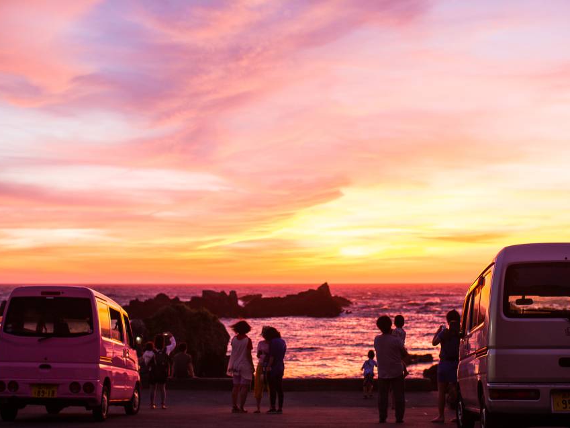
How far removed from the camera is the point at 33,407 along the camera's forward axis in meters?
19.8

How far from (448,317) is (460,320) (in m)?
0.24

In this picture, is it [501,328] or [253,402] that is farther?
[253,402]

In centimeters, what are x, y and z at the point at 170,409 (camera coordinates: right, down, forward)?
(-271, 461, 2013)

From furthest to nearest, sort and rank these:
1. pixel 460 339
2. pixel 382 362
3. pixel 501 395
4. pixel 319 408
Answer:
pixel 319 408
pixel 382 362
pixel 460 339
pixel 501 395

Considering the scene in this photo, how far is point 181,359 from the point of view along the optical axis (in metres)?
26.1

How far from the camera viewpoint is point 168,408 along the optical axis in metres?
20.5

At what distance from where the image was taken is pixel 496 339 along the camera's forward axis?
1006 cm

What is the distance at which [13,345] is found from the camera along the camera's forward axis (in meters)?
14.8

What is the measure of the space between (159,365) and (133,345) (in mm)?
1974

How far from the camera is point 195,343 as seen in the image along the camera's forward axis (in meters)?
39.7

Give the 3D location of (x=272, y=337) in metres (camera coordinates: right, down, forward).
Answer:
(-0.27, 2.73, 18.83)

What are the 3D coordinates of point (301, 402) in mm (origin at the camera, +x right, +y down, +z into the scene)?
(448, 5018, 22763)

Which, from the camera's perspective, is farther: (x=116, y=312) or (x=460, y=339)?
(x=116, y=312)

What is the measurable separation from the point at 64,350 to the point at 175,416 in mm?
2930

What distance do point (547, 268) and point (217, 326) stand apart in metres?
32.0

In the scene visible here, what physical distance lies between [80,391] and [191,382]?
11037 mm

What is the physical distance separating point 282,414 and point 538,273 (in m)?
9.06

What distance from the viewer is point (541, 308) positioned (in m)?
10.2

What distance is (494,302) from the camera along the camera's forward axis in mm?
10181

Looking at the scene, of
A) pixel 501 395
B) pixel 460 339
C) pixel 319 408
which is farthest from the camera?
pixel 319 408

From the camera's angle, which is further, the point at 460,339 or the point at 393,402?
the point at 393,402

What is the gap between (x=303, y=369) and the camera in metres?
59.1
